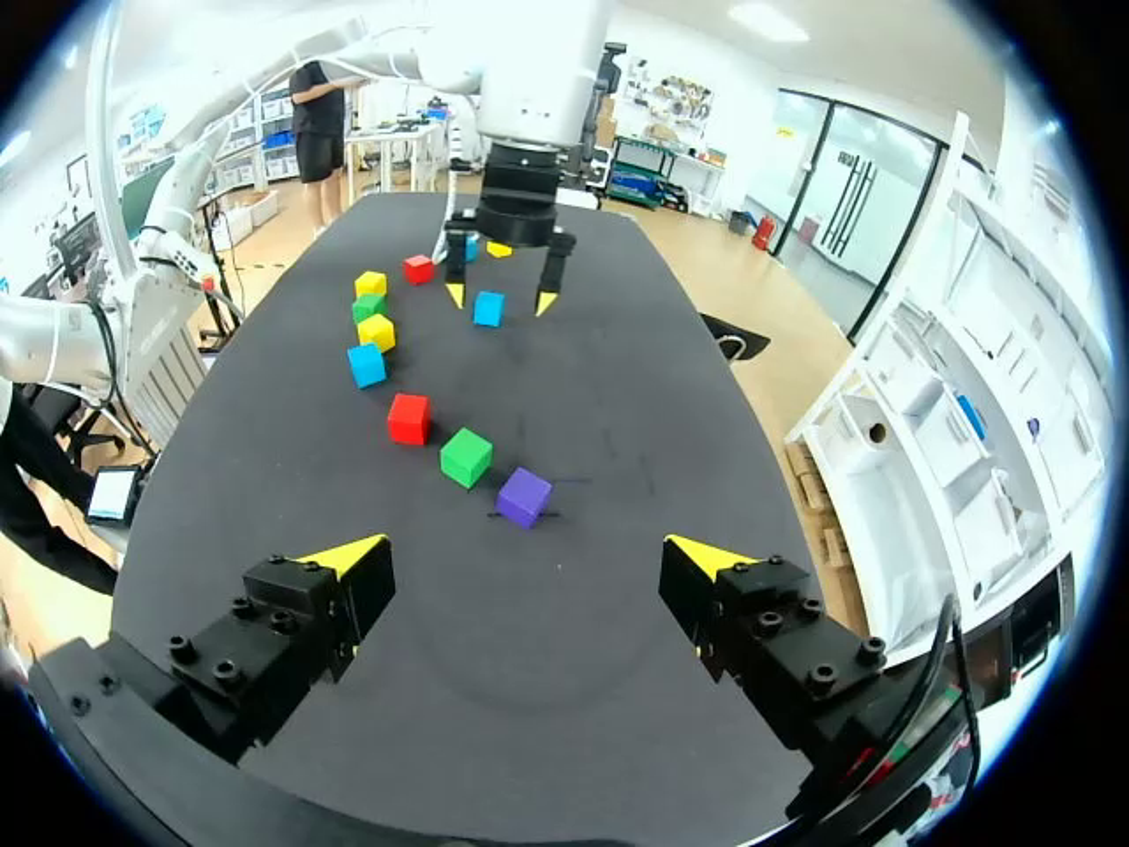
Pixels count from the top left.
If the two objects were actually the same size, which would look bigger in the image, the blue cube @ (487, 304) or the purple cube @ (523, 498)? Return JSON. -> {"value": "the purple cube"}
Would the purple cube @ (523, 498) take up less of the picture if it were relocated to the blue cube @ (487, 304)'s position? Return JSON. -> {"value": "yes"}
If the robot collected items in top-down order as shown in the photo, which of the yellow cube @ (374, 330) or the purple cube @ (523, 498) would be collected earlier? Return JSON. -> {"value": "the yellow cube"}
